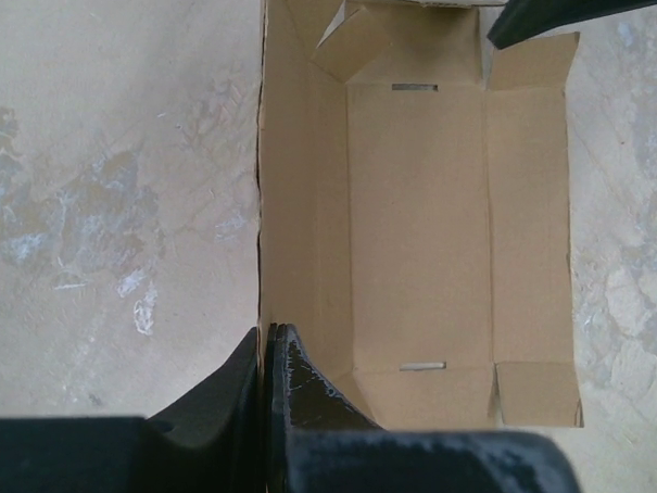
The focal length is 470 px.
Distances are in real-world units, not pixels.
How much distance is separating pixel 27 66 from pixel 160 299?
17.3 cm

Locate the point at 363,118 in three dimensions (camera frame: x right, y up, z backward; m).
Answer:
(0.021, 0.080, -0.297)

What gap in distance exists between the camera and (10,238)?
0.934 feet

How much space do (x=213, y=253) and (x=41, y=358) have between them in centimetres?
12.8

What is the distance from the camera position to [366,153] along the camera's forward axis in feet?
0.97

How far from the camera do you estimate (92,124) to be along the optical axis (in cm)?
29.1

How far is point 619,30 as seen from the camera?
317 millimetres

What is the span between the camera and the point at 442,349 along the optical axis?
299 millimetres

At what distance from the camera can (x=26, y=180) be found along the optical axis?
0.29 m

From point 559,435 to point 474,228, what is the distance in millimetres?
144

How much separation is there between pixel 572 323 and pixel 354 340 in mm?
140

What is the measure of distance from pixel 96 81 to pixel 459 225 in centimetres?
25.0

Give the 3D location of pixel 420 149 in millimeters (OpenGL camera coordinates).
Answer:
(58, 61, -300)

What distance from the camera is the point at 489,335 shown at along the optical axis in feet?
0.99

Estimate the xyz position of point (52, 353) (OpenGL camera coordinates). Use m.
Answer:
(-0.175, -0.068, -0.284)

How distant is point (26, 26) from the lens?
0.29 metres

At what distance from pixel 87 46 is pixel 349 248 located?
213 millimetres

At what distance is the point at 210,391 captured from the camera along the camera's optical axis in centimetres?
9.3
